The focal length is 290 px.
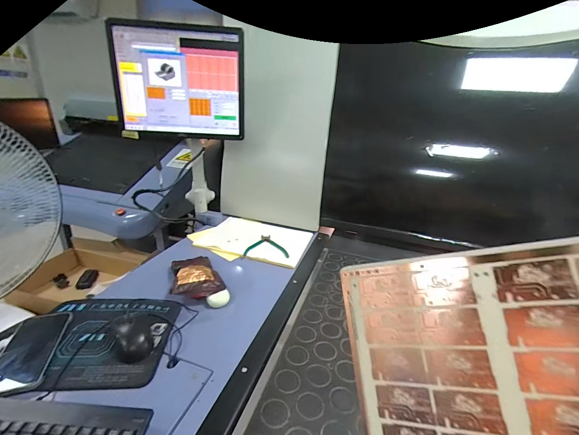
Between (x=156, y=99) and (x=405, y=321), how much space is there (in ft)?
2.983

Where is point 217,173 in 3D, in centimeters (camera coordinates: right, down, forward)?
(-26.0, -15.8, 104.9)

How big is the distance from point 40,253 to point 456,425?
102.6 centimetres

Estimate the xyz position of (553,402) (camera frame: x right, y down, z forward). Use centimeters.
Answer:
(14.0, 9.8, 15.4)

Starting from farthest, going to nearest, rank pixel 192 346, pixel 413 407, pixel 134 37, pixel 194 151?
pixel 194 151 → pixel 134 37 → pixel 192 346 → pixel 413 407

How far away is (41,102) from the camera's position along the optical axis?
1.889 metres

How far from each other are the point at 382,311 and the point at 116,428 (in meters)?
0.366

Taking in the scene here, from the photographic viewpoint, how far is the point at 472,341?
0.176 metres

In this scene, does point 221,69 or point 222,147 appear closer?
point 221,69

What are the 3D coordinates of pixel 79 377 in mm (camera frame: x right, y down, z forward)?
(-315, 239, 435)

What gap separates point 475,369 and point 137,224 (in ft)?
5.115

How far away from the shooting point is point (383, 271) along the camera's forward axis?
208 mm

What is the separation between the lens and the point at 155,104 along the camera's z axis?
0.857 metres

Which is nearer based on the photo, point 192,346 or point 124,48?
point 192,346

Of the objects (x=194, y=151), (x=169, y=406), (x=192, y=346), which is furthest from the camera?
(x=194, y=151)

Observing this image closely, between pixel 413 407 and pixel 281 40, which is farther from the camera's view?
pixel 281 40

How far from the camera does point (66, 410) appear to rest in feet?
1.243

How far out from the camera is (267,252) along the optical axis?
82.1 cm

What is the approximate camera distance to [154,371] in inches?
18.02

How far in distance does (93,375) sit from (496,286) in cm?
53.7

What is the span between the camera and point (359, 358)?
0.688ft

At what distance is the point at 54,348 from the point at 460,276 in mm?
597

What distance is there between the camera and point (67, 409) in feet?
1.247
